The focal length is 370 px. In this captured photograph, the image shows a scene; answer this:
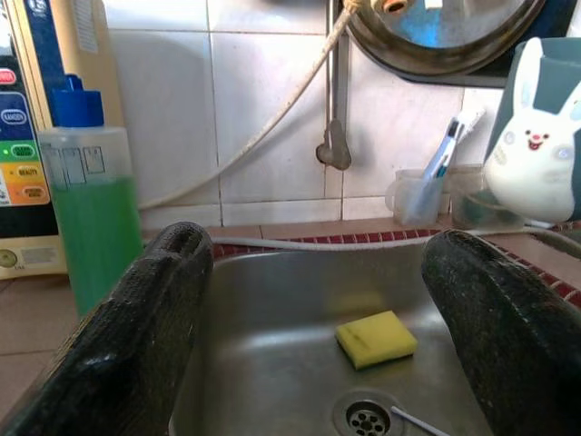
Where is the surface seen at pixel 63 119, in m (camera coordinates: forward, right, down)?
(0.265, -0.166, -0.069)

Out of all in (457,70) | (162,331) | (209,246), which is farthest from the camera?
(457,70)

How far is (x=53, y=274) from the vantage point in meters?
0.40

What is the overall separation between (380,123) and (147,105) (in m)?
0.34

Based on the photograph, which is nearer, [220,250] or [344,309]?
[220,250]

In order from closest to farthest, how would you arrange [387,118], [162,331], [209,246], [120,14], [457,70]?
[162,331]
[209,246]
[120,14]
[457,70]
[387,118]

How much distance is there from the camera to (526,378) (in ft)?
0.21

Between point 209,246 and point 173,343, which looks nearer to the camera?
point 173,343

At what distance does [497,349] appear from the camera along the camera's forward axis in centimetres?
7.1

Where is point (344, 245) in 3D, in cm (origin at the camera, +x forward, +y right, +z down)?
(51.1, 7.2, 4.3)

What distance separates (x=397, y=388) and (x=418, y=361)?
6.2 centimetres

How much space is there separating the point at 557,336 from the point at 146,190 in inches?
21.02

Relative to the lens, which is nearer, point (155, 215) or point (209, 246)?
point (209, 246)

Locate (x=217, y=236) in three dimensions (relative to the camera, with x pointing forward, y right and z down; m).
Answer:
(0.529, -0.108, 0.032)

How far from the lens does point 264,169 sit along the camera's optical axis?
552 millimetres

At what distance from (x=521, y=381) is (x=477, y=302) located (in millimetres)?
17

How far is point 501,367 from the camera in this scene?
0.07 meters

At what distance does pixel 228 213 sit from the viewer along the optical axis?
561mm

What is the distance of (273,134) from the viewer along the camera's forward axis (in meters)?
0.54

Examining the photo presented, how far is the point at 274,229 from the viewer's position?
0.56m

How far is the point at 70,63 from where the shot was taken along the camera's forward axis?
0.31 meters

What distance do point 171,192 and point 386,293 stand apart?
35.3 cm

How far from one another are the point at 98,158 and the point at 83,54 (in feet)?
0.40
